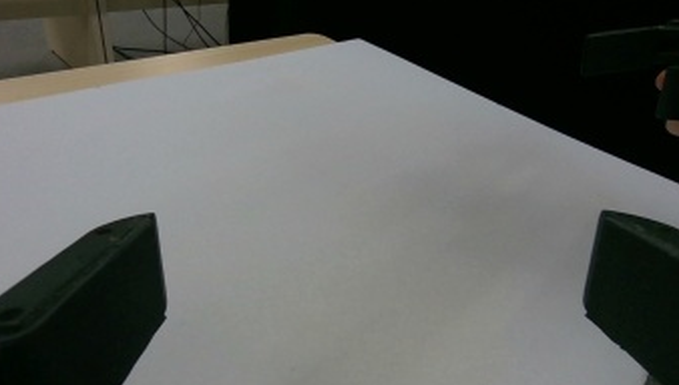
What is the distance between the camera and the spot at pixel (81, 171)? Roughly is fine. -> around 34 cm
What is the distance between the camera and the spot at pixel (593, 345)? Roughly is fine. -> around 28 cm
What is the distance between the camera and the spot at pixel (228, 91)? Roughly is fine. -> around 49 cm
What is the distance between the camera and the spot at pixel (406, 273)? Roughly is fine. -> around 31 cm
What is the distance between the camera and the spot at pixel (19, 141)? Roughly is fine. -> around 35 cm
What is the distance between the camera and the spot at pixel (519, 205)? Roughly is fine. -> around 40 cm
